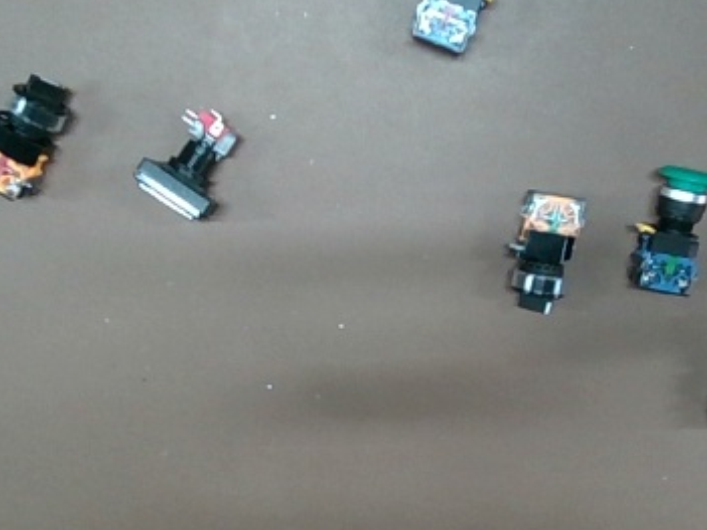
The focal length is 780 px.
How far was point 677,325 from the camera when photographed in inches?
20.66

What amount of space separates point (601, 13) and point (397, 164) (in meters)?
0.16

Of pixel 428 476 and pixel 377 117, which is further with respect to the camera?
pixel 428 476

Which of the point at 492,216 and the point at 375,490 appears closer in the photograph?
the point at 492,216

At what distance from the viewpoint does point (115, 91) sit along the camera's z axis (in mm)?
520

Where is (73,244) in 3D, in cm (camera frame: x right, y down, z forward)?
(-19.1, -1.3, 53.9)

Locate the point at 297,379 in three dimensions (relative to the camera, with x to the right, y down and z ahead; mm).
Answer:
(-40, 81, 547)

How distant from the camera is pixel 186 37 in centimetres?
51.2

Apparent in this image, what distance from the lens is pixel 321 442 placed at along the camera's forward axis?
0.56 meters

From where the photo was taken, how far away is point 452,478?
1.816 ft

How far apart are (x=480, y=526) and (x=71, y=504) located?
0.31m

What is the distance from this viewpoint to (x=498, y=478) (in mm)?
551

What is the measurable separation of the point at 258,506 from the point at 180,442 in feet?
0.25

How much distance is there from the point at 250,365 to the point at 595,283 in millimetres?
244

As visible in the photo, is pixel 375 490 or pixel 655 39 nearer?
pixel 655 39

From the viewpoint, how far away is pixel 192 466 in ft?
1.85

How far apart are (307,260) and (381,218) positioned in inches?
2.28

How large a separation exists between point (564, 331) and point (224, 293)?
0.772ft

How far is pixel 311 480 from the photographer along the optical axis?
560mm

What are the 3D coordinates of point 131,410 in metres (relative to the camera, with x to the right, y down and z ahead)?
(-0.159, 0.105, 0.558)

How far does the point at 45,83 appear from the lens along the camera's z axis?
1.642 ft
